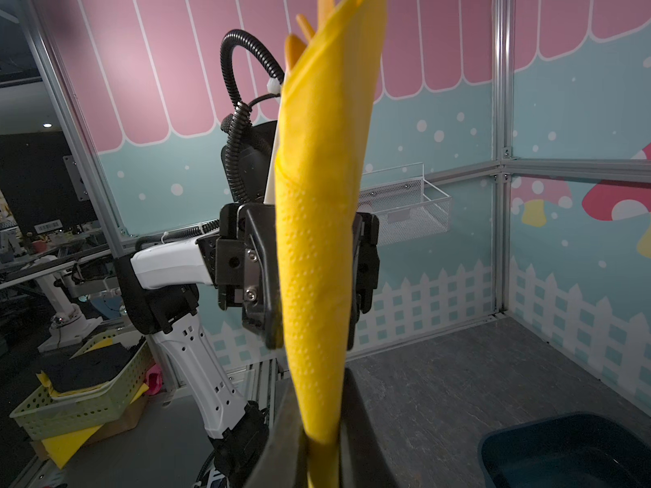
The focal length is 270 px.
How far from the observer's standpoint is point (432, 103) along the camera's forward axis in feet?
2.307

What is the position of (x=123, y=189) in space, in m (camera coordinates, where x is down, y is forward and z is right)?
(-0.124, 0.650, -0.486)

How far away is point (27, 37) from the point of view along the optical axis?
0.513 meters

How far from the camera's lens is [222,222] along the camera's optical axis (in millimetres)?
159

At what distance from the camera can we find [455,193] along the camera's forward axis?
0.778m

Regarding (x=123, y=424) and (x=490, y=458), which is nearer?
(x=490, y=458)

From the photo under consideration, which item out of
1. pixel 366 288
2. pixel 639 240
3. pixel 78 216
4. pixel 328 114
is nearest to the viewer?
pixel 328 114

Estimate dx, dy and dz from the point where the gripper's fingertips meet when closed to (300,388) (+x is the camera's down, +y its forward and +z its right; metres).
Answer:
(-0.014, -0.029, -0.004)

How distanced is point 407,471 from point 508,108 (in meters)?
0.816

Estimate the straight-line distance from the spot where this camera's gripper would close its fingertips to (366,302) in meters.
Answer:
0.095

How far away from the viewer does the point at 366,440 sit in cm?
6.6

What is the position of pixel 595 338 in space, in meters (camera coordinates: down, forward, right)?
(0.198, 0.626, 0.608)

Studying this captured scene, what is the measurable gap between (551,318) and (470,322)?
0.196 meters

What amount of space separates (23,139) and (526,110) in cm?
121.6

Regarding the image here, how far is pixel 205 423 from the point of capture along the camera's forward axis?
460mm

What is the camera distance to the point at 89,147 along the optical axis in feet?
1.991

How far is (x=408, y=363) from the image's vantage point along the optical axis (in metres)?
0.730

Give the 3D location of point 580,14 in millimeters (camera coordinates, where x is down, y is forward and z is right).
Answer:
(-419, 518, 497)

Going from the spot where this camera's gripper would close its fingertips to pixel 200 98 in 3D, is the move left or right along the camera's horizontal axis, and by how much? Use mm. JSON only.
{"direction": "left", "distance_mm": 290}

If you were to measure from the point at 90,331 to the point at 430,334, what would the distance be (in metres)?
1.263

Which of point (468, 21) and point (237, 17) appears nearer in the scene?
point (237, 17)

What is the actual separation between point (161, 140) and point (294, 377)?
73.0cm

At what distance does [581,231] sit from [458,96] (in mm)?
414

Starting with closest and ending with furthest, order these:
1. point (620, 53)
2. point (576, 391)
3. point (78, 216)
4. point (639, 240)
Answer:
point (620, 53) → point (639, 240) → point (576, 391) → point (78, 216)

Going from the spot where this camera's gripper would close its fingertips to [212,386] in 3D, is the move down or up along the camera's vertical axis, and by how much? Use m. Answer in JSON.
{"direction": "down", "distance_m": 0.170}

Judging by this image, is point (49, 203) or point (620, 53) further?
point (49, 203)

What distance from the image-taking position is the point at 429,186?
74.4 centimetres
